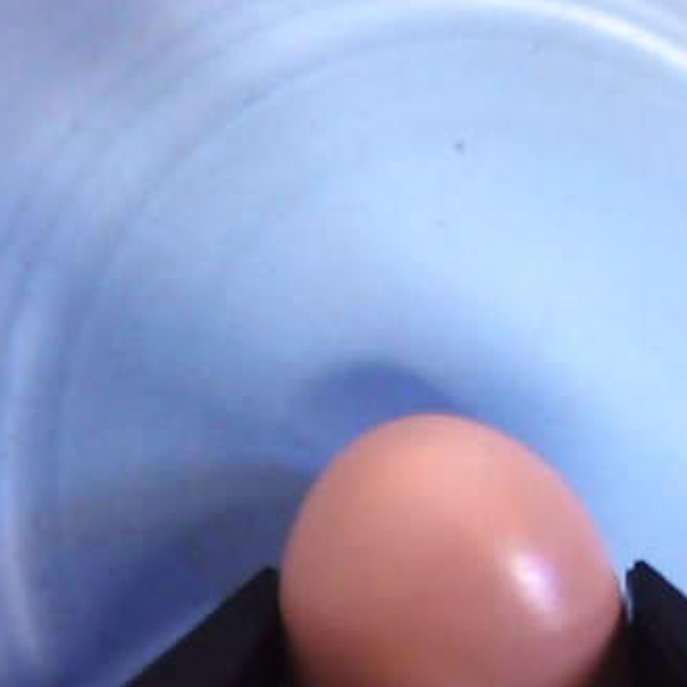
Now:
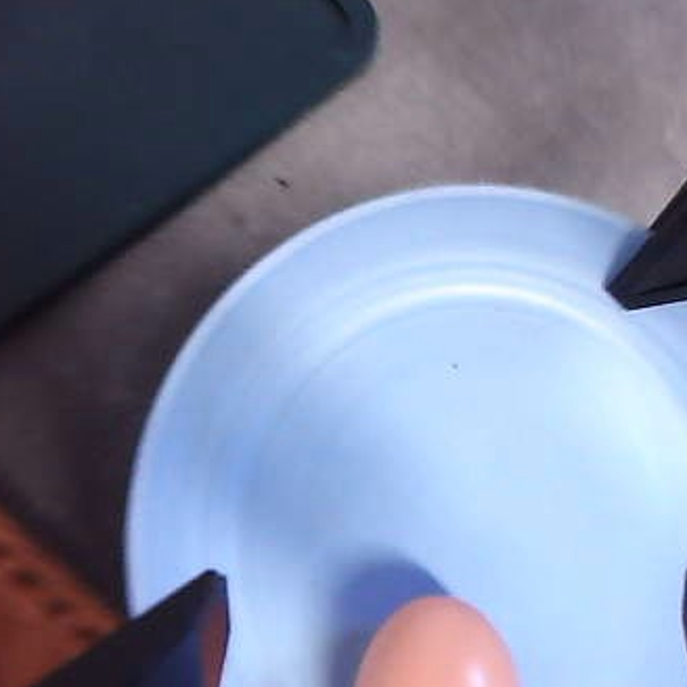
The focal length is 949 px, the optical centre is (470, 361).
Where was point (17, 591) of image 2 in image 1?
out of view
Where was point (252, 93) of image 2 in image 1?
out of view
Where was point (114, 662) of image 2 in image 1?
on the gripper
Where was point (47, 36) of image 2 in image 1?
out of view
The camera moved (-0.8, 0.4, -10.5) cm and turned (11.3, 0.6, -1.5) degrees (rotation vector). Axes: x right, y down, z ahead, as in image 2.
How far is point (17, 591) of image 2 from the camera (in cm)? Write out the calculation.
Match in image 1: out of view, so can't triangulate
Estimated depth ≈ 25.2 cm
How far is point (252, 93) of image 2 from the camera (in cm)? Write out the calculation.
Match in image 1: out of view, so can't triangulate
Estimated depth ≈ 38.8 cm
